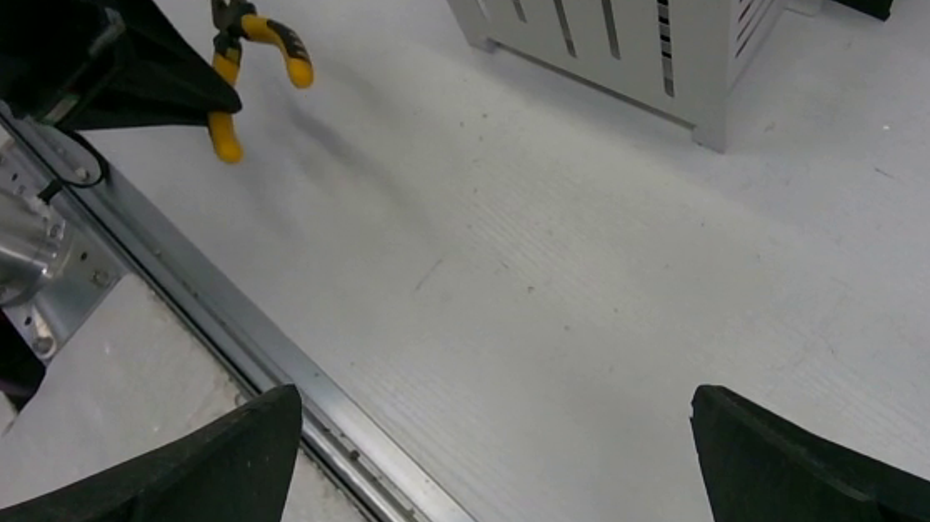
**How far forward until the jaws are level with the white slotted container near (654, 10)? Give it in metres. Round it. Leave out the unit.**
0.20

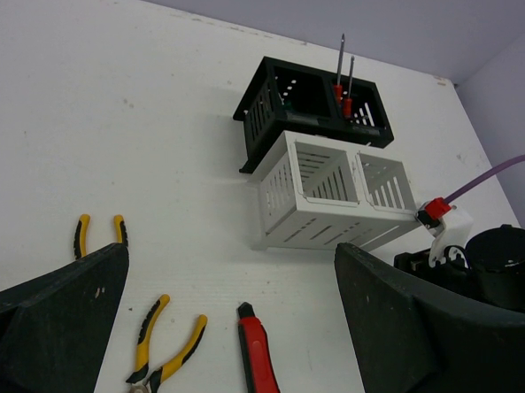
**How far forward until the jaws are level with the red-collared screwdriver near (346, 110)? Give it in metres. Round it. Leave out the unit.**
0.33

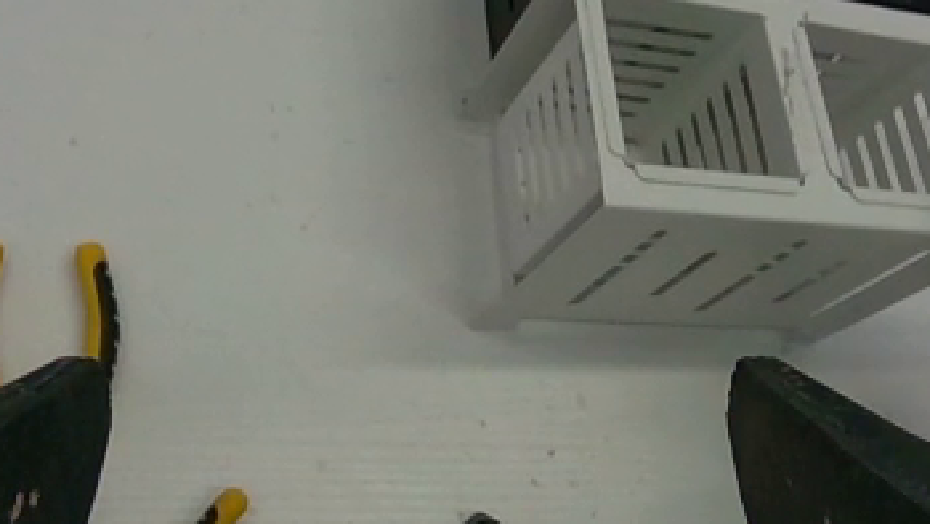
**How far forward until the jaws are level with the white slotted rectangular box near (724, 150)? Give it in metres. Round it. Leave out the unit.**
0.22

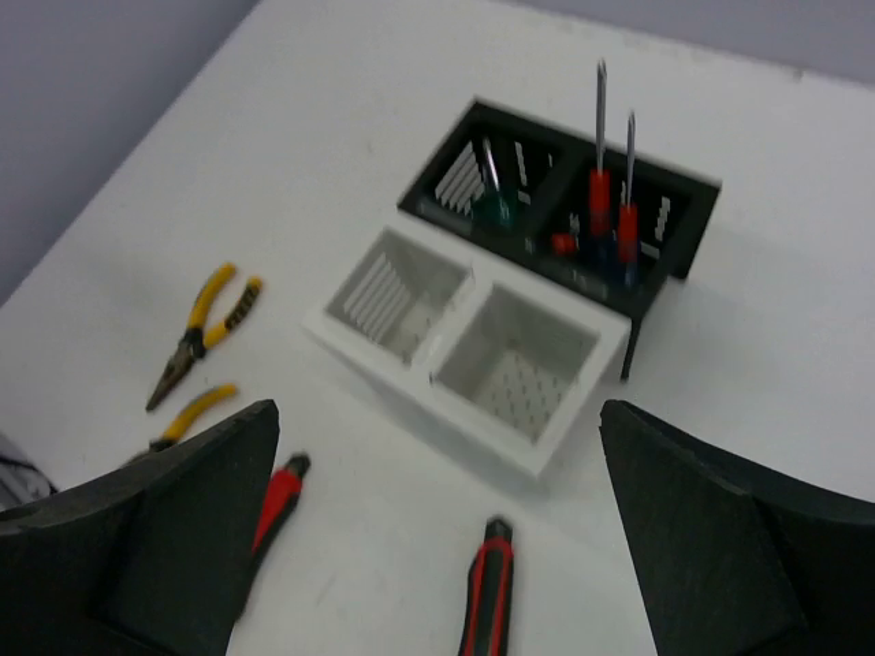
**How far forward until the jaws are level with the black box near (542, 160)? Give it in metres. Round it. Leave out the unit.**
0.27

